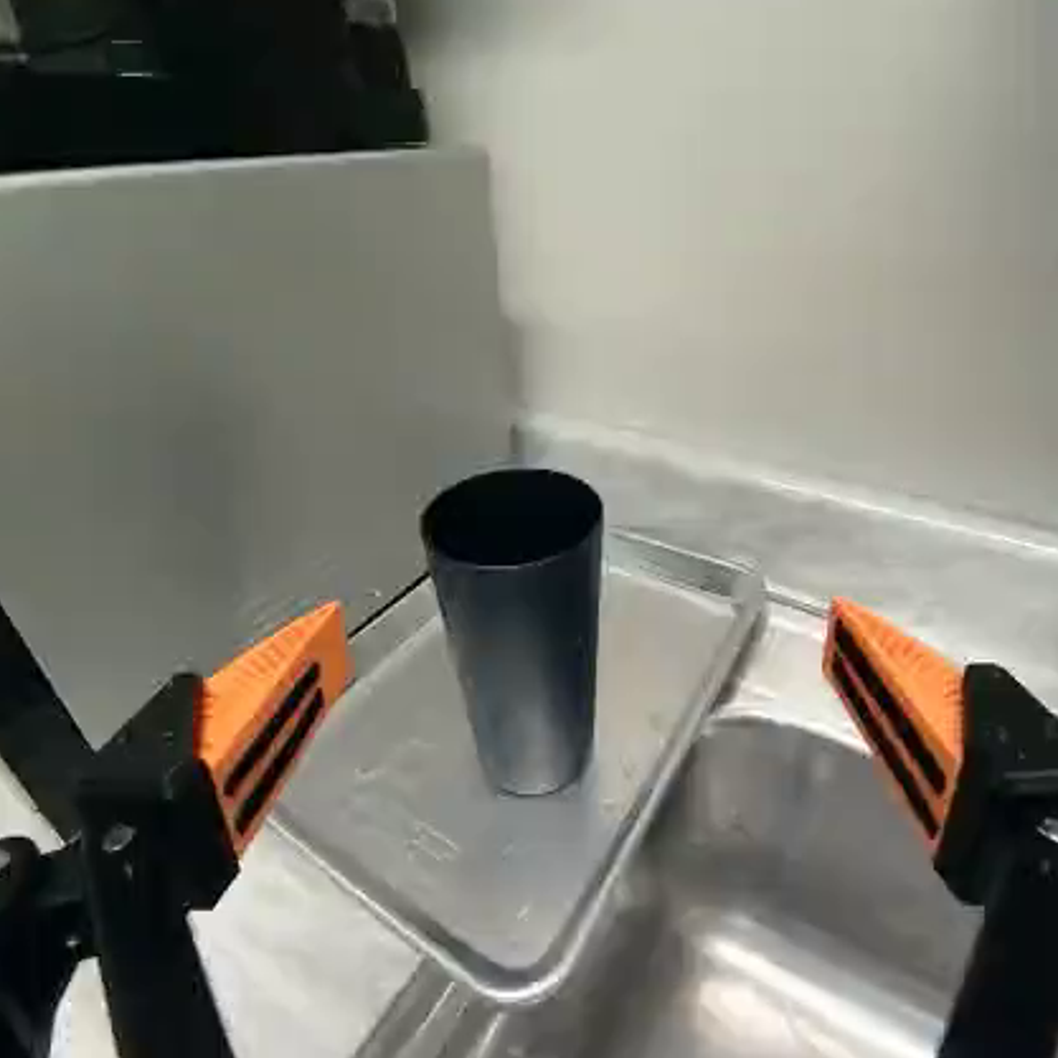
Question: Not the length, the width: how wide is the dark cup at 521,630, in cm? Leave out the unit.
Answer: 7

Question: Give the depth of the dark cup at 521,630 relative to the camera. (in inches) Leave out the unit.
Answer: 11

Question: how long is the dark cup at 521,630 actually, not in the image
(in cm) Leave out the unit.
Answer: 18

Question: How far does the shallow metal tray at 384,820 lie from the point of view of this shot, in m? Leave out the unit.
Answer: 0.34

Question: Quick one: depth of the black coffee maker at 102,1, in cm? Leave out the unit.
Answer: 25

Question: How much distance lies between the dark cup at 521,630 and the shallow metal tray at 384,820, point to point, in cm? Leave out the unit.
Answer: 16

